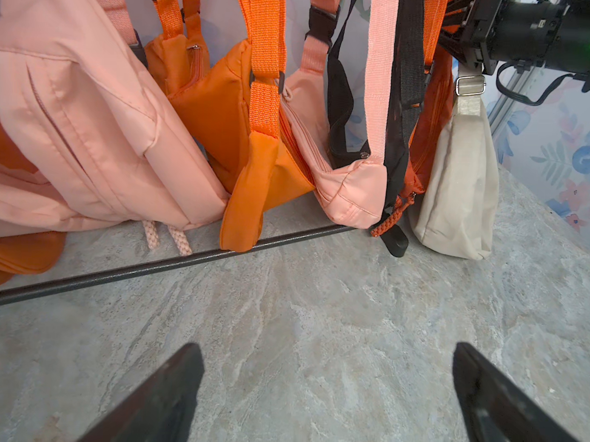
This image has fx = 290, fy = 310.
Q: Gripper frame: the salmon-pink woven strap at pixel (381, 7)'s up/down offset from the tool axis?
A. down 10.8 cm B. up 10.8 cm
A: B. up 10.8 cm
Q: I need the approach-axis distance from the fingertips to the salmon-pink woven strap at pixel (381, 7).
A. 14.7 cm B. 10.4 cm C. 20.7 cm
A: C. 20.7 cm
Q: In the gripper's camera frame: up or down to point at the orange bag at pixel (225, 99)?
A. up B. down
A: A. up
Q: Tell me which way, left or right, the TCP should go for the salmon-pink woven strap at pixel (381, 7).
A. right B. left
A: A. right
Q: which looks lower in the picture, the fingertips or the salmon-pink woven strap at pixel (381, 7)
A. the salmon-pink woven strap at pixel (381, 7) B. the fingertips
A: B. the fingertips
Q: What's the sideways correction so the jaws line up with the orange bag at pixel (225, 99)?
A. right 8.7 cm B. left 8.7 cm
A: B. left 8.7 cm
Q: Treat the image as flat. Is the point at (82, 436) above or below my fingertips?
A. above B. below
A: B. below
